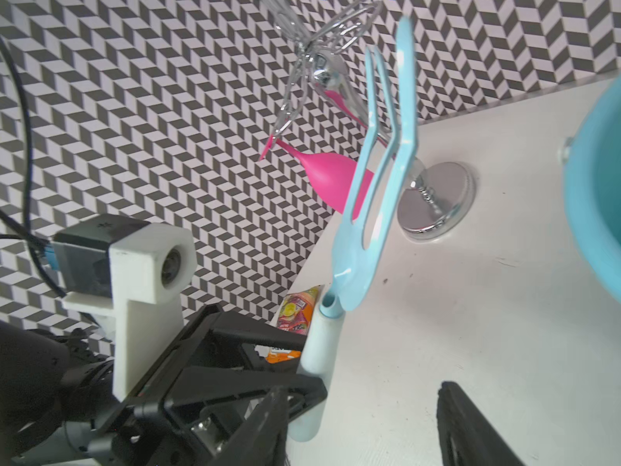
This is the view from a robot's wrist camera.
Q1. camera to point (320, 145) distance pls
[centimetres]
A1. Roughly 76.3 cm.

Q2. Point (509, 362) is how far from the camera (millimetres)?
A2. I'd estimate 241 mm.

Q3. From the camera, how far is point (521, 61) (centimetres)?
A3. The depth is 38.9 cm.

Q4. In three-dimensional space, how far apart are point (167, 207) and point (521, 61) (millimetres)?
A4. The distance is about 739 mm.

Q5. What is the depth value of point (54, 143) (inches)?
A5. It's about 21.6 in away.

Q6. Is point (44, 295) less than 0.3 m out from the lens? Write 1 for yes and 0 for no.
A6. 0

